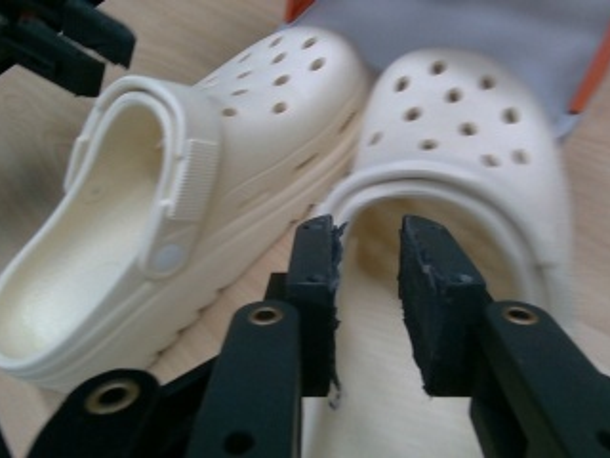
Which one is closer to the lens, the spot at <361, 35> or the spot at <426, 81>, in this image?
the spot at <426, 81>

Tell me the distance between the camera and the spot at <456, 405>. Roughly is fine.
~182 mm

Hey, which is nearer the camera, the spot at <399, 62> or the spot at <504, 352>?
the spot at <504, 352>

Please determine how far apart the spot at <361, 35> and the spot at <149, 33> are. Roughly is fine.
~232 mm

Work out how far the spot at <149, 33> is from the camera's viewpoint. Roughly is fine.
~428 mm

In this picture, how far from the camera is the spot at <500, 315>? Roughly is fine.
~69 mm

